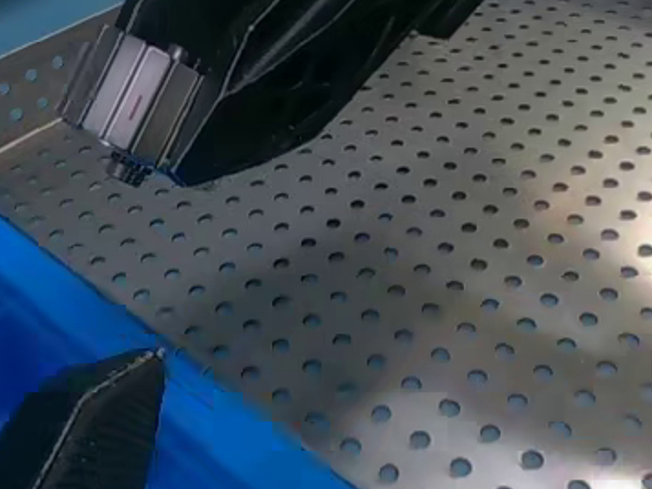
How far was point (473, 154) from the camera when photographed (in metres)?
0.36

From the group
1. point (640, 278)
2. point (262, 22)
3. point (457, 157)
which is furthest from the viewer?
point (457, 157)

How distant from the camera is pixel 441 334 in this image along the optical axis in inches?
10.47

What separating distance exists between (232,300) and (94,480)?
0.21 metres

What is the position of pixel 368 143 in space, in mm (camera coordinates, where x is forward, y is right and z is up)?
(370, 22, 51)

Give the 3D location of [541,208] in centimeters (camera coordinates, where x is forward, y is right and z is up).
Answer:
(32.0, 9.6, 1.5)

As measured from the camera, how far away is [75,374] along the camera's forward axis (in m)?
0.08

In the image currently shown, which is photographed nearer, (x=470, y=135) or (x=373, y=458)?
(x=373, y=458)

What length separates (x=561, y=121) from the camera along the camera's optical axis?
36.8 centimetres

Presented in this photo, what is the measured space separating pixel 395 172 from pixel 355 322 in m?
0.10

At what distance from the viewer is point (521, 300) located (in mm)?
276

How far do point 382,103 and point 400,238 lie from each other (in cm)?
11.4

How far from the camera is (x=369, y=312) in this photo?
0.28 m

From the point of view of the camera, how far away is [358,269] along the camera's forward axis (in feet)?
0.97

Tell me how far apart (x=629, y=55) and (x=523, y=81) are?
65mm

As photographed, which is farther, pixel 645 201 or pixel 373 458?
pixel 645 201

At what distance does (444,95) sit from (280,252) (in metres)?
0.15

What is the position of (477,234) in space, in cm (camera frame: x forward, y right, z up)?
(30.9, 6.5, 0.4)

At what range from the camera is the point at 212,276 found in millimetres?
303

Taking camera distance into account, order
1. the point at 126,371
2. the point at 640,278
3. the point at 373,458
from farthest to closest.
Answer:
the point at 640,278 > the point at 373,458 > the point at 126,371

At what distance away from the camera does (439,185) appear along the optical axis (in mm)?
337

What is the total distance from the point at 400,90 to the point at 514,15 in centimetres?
11.1

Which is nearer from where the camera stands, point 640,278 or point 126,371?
point 126,371
